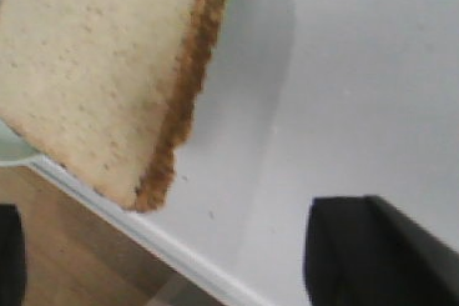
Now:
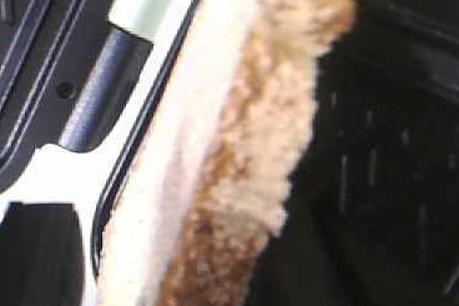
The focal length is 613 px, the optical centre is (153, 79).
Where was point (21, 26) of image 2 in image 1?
out of view
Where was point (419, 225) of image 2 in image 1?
out of view
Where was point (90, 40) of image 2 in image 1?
out of view
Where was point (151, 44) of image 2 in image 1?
out of view
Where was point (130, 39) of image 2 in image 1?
out of view
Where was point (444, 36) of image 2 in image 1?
out of view
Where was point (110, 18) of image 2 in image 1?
out of view
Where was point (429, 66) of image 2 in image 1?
out of view
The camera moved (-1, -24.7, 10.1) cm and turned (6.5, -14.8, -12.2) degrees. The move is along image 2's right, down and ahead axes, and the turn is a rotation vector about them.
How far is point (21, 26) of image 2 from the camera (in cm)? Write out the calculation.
Match in image 1: out of view, so can't triangulate
Estimated depth ~ 21.8 cm
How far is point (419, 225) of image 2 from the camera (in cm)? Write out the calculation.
Match in image 1: out of view, so can't triangulate
Estimated depth ~ 14.1 cm
